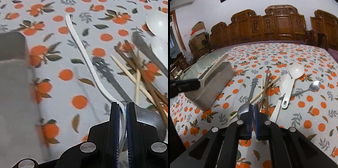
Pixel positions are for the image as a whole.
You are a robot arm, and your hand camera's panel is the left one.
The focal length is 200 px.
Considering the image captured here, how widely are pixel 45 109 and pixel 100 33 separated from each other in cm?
17.3

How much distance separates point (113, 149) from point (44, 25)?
31.9 cm

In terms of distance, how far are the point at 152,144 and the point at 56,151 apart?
162 mm

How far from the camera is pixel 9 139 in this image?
0.227 metres

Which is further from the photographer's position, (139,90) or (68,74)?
(68,74)

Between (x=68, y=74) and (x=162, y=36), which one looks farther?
(x=162, y=36)

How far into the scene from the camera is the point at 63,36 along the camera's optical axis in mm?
339

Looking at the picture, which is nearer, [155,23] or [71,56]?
[71,56]

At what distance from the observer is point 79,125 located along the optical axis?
242 millimetres

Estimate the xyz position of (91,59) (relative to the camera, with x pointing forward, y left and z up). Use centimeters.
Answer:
(30.6, -1.2, 3.7)

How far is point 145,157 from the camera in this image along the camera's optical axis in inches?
3.04

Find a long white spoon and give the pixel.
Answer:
(81, 52)

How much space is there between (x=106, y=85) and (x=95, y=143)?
0.191 metres

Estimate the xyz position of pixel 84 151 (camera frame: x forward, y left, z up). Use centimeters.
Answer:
(8.3, 0.1, -2.9)

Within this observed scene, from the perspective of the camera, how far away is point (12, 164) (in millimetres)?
209

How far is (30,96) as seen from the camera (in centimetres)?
26.3

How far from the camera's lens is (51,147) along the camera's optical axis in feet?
0.736

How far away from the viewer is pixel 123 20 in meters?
0.367
